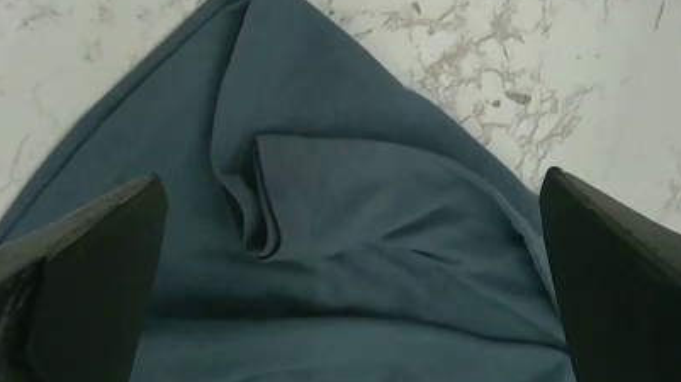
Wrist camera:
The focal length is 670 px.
The fabric at (354, 287) closer than 590 mm to the fingertips? Return a boolean.
Answer: true
